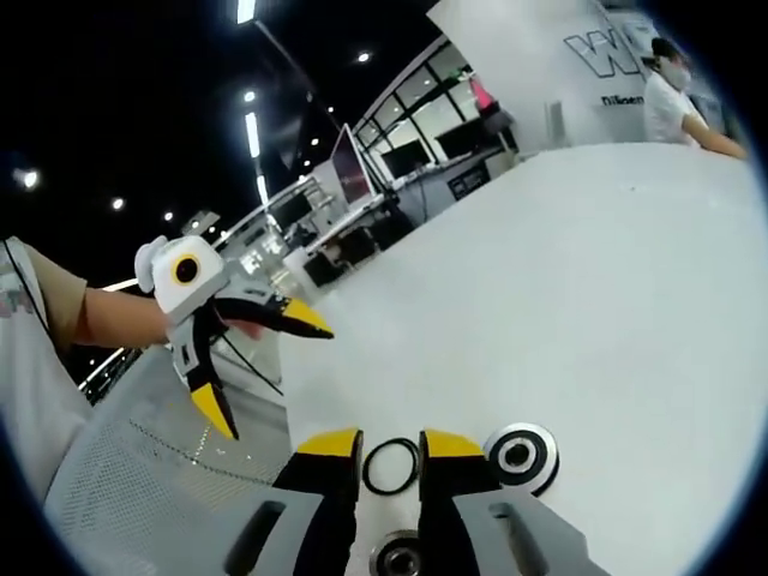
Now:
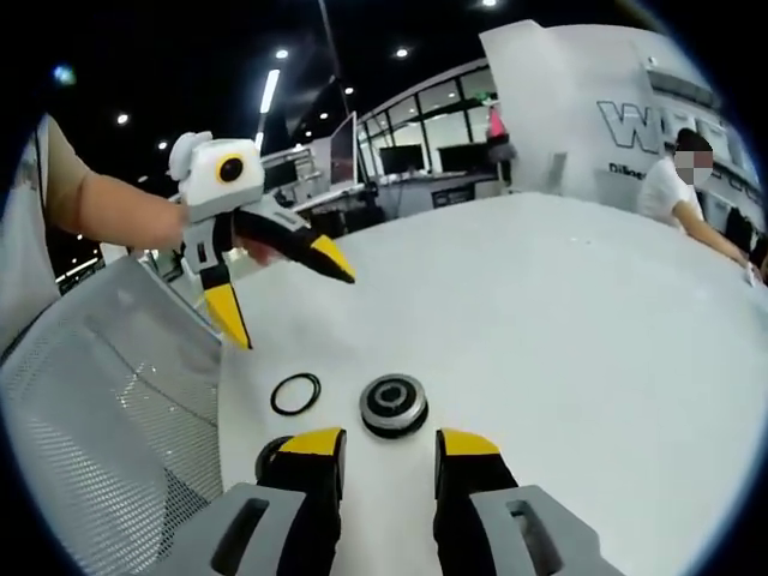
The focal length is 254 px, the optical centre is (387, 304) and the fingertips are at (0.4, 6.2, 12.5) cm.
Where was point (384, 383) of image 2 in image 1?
[506, 441]
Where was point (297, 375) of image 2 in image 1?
[386, 441]
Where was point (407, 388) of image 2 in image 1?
[535, 443]
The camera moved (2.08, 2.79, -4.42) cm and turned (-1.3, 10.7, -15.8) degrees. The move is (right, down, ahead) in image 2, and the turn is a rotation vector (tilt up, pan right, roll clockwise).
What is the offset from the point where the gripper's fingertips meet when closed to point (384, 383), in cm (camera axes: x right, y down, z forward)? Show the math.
Match in image 1: (506, 441)
Lens distortion: too large to triangulate
Depth ≈ 16.2 cm
Right of the camera ≈ -0.2 cm
Down from the camera ≈ 5.2 cm
From the fingertips = (right, down, depth) − fingertips = (-0.2, 5.2, 16.2) − (0.4, 6.2, 12.5) = (-0.6, -1.0, 3.7) cm
Is that point where the fingertips would close? no
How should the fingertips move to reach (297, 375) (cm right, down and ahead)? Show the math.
Match in image 1: (386, 441)
Lens distortion: too large to triangulate
Depth ≈ 21.0 cm
Right of the camera ≈ -8.0 cm
Down from the camera ≈ 6.3 cm
From the fingertips = (right, down, depth) − fingertips = (-8.0, 6.3, 21.0) − (0.4, 6.2, 12.5) = (-8.4, 0.1, 8.5) cm
Is that point where the fingertips would close? no
